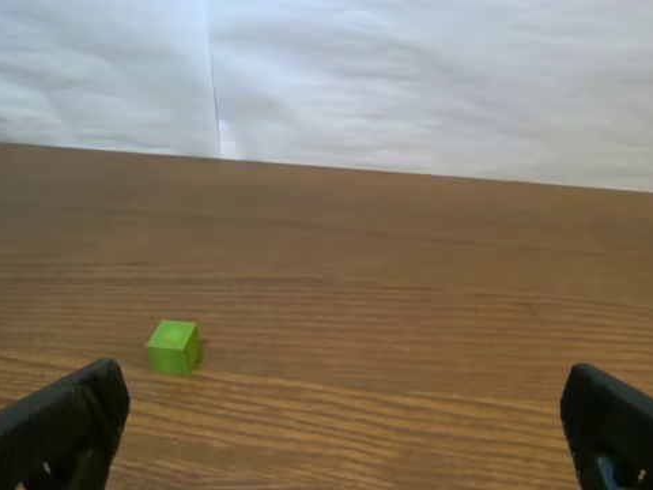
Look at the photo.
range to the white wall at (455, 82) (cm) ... 55.9
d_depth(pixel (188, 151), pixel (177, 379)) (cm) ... 34.7
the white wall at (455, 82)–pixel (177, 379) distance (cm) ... 47.0
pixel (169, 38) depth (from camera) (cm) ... 57.7
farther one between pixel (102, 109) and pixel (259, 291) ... pixel (102, 109)
